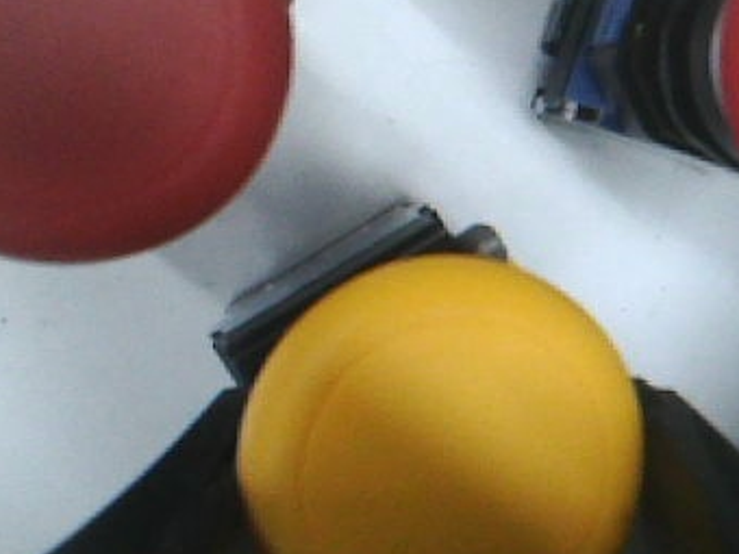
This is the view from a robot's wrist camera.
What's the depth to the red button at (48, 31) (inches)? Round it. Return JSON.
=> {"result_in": 4}
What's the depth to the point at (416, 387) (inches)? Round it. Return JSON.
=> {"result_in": 4}
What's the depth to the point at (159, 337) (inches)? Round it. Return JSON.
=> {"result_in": 7}
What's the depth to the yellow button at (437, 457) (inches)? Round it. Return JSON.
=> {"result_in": 4}
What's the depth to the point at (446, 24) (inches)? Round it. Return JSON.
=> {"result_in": 7}
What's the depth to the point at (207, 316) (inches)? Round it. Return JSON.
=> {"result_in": 7}
